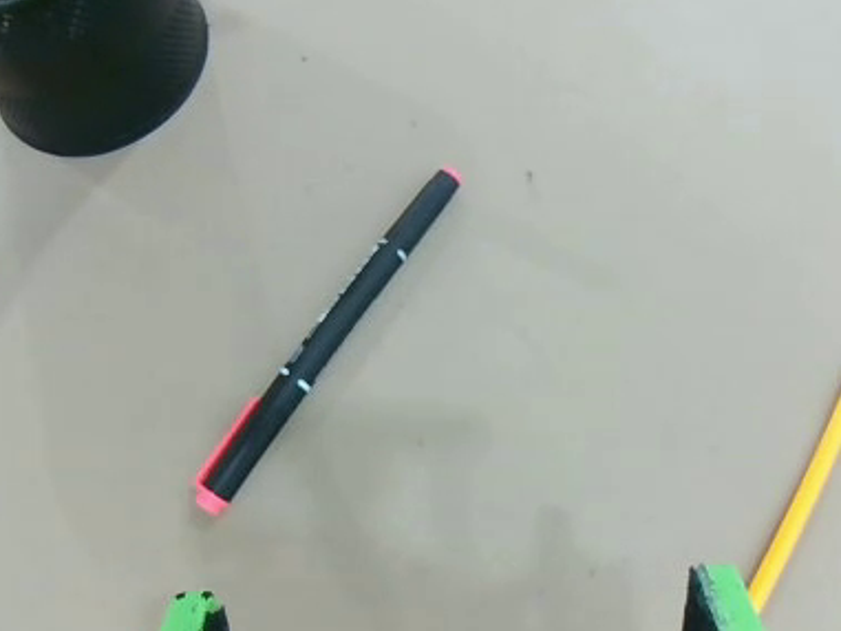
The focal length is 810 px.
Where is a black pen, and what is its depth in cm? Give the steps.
Position in the image: (329, 336)
Edges: (201, 506), (445, 170)
Size in the image = √((445 − 201)² + (506 − 170)²) = 415 px
Real size ≈ 13.0 cm
Distance = focal length × real size ÷ size in the image = 810 × 13.0 ÷ 415 = 25.4 cm
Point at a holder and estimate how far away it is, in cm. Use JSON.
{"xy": [49, 1], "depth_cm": 15.8}
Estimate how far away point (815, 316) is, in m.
0.27
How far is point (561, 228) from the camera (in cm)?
26.2
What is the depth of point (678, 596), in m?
0.26
